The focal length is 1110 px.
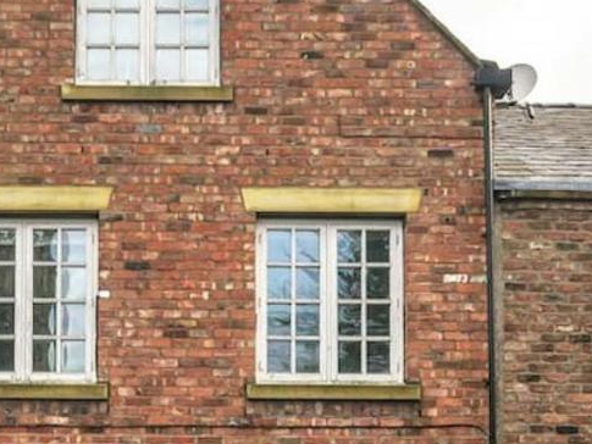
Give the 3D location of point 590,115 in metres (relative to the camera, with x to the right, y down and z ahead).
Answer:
(3.66, -1.32, 13.96)

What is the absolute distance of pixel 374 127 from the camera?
10708 millimetres

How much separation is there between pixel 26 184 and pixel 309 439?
3599 millimetres

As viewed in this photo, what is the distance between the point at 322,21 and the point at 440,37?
115 centimetres

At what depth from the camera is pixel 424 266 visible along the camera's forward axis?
10577mm

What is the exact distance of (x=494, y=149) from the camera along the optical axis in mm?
11678

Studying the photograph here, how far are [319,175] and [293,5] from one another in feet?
5.44

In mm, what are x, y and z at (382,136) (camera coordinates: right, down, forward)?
(829, -820, 10705)

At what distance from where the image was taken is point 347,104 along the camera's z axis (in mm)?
10715

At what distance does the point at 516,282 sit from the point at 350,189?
5.96 feet

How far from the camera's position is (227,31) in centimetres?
1077

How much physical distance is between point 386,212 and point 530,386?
2.14m

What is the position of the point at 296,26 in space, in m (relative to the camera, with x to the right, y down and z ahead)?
(0.00, -1.88, 10.77)

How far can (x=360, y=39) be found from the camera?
1079cm

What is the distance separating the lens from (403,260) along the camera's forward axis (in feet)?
34.9

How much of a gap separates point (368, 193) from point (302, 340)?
1541 millimetres

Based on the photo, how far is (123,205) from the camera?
10.5 metres

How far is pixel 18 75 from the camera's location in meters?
10.6
